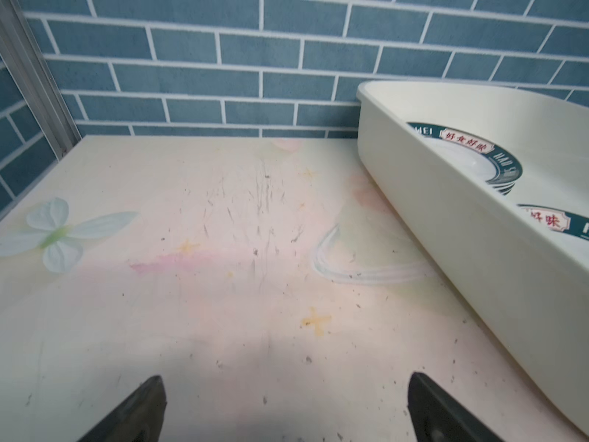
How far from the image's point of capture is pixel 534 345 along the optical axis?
156 mm

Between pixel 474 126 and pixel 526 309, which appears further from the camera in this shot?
pixel 474 126

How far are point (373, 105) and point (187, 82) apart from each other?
28.5cm

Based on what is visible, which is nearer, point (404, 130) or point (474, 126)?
point (404, 130)

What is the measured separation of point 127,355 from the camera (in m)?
0.157

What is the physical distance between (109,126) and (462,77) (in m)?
0.608

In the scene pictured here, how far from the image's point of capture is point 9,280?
192 mm

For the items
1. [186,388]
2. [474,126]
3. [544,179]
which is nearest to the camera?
[186,388]

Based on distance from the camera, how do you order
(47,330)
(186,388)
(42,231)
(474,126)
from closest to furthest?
(186,388)
(47,330)
(42,231)
(474,126)

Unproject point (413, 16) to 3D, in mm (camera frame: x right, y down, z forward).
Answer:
(175, -280, 400)

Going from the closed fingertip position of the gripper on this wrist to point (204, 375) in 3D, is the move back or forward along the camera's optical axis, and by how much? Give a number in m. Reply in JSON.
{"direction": "forward", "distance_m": 0.062}

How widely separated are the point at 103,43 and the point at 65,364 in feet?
1.288

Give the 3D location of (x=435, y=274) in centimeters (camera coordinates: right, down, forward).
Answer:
(13.1, 4.8, 23.4)

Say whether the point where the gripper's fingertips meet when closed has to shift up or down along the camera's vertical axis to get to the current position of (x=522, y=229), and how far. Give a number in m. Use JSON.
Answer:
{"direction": "up", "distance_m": 0.053}

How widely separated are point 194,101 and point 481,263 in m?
0.431

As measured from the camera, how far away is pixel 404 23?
40.4 cm

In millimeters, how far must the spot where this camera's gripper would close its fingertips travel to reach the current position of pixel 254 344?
87

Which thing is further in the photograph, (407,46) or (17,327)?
(407,46)

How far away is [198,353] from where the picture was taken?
16.2cm

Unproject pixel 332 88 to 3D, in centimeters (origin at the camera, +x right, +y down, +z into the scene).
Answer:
(6.3, -20.6, 43.9)

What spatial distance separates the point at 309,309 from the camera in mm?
192

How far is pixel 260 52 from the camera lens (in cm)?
39.0

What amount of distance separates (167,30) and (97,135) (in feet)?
0.661

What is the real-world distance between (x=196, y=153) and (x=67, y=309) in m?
0.253

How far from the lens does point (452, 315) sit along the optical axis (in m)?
0.202

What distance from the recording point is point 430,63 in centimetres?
44.3

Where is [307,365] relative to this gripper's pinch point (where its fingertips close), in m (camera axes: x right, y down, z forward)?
(0.013, 0.033, 0.071)
